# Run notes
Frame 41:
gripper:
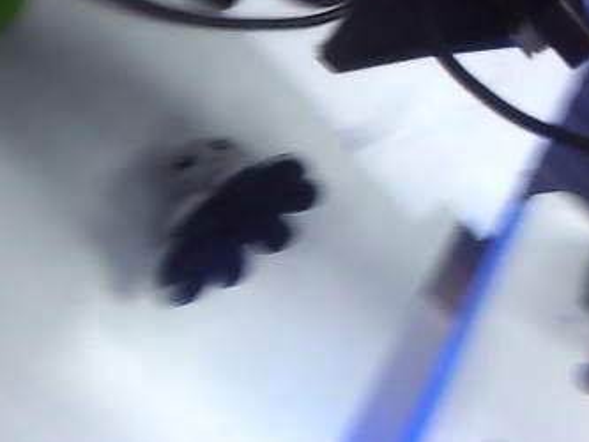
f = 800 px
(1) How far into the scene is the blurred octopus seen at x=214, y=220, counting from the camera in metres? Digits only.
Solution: 0.379
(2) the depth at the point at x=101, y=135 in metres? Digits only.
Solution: 0.412
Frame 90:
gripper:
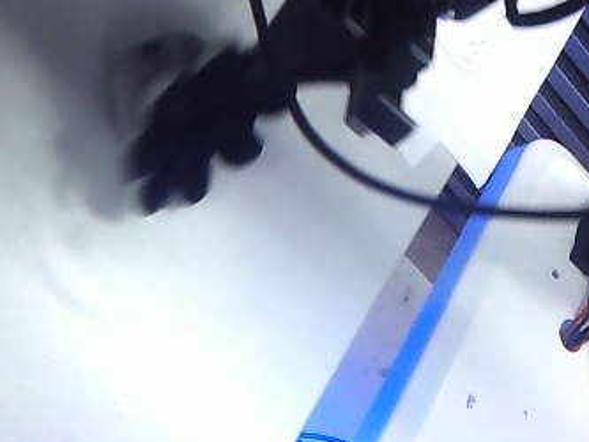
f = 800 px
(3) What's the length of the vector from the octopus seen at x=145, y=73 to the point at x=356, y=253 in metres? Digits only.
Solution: 0.145
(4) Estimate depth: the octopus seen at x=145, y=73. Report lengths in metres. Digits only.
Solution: 0.375
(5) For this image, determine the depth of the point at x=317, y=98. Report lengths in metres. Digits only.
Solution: 0.431
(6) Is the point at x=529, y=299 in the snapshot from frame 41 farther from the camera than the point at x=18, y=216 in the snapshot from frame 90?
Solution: Yep
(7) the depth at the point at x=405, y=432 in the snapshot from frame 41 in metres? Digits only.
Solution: 0.452
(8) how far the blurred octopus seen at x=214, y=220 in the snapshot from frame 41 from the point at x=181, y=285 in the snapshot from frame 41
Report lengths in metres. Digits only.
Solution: 0.035
